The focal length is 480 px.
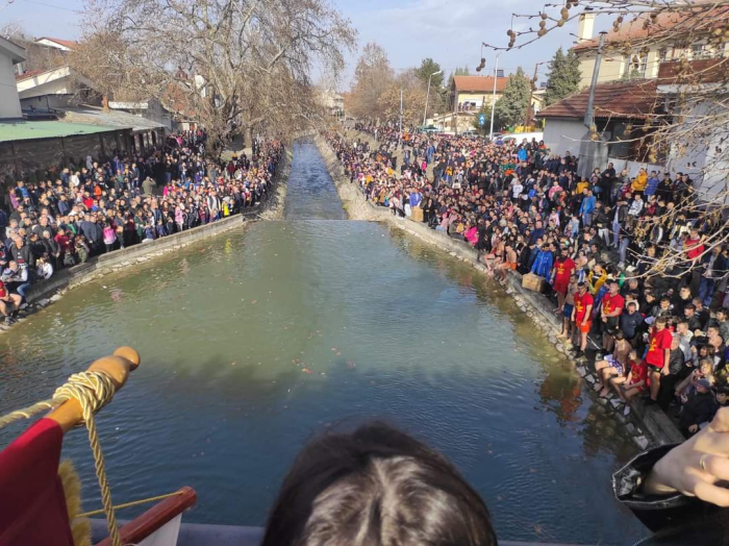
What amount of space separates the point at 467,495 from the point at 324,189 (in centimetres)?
3215

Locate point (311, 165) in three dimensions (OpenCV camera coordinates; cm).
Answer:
(-506, -1036, 4569)

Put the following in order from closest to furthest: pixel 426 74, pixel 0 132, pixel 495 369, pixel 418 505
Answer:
pixel 418 505 < pixel 495 369 < pixel 0 132 < pixel 426 74

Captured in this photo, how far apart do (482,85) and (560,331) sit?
180ft

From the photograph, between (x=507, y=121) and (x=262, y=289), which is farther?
(x=507, y=121)

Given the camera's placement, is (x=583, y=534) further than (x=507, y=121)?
No

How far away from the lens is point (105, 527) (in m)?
2.01

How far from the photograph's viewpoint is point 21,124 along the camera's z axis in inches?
639

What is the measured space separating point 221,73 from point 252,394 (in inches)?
757

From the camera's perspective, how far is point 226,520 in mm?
5047

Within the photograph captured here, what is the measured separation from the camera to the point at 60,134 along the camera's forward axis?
15164mm

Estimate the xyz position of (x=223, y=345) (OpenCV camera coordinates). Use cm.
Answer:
(-267, 137, 899)

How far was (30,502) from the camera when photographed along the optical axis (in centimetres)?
109

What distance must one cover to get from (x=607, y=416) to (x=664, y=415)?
0.92 metres

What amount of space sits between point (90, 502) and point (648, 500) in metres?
5.47

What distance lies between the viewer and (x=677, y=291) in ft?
27.1

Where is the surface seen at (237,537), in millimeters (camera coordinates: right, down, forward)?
(-513, 1070, 1926)

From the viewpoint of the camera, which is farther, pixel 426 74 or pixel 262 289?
pixel 426 74

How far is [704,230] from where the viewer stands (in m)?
8.52

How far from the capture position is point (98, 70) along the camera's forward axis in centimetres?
2012

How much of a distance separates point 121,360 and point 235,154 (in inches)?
1137

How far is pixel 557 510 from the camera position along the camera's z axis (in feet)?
17.2

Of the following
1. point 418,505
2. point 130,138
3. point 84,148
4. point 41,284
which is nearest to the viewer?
point 418,505
